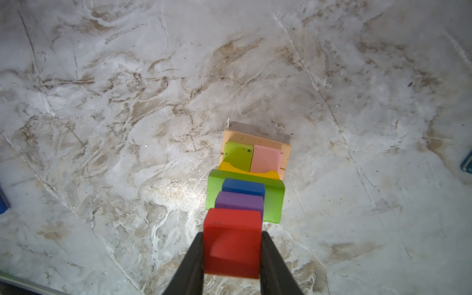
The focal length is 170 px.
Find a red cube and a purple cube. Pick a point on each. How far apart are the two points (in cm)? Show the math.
Red cube: at (231, 228), depth ~ 8.4 cm
Purple cube: at (230, 200), depth ~ 10.4 cm
Offset in the image plane ~ 0.7 cm
Depth offset = 10.4 - 8.4 = 2.0 cm
Total distance = sqrt(offset in the image plane**2 + depth offset**2) = sqrt(0.7**2 + 2.0**2) = 2.1 cm
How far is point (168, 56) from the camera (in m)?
0.192
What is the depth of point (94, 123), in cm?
21.9
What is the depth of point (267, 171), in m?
0.167
